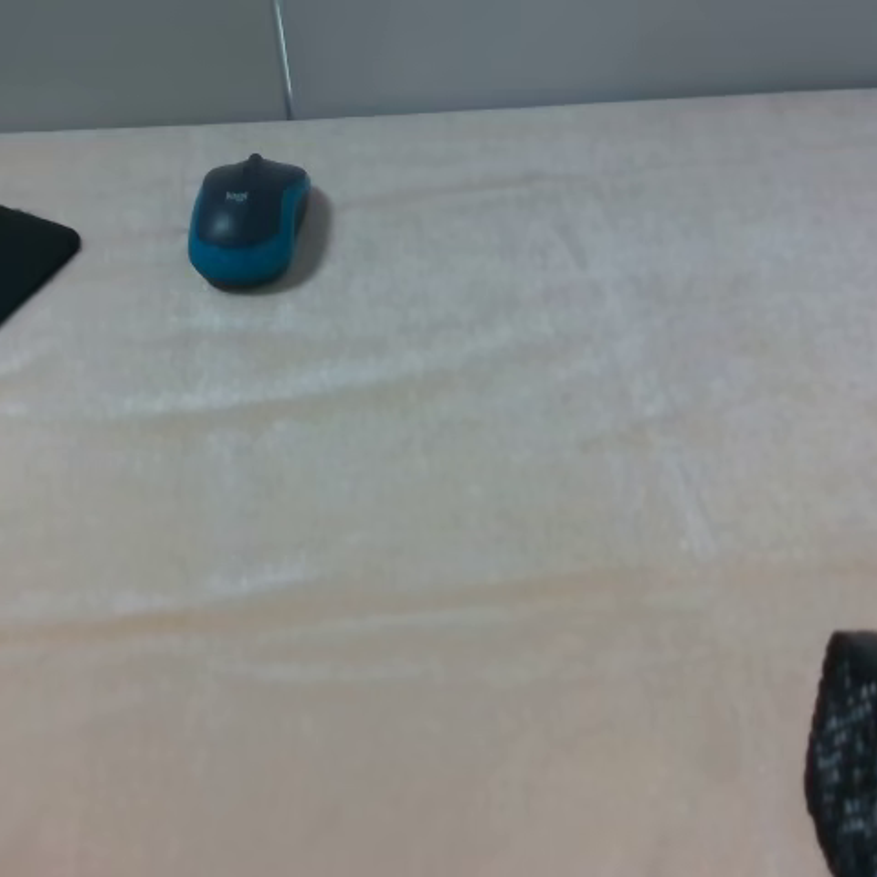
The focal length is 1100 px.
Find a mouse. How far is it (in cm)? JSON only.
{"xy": [245, 220], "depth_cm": 54.7}
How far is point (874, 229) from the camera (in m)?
0.555
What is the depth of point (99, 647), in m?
0.426
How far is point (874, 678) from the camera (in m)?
0.107
